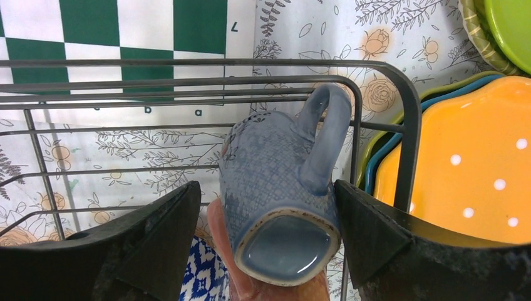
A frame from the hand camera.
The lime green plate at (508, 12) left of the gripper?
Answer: no
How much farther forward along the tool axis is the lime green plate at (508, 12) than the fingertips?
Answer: ~11.0 centimeters
